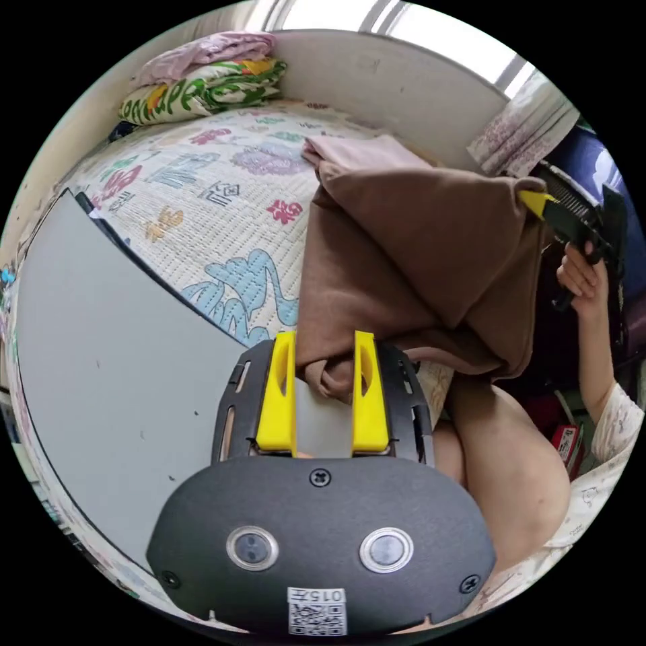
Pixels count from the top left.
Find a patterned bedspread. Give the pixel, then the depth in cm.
(223, 202), 23.9 centimetres
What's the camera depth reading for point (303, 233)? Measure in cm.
Approx. 25.2 centimetres.
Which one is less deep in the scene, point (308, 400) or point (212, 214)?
Point (308, 400).
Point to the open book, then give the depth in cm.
The camera can't see the open book from here.
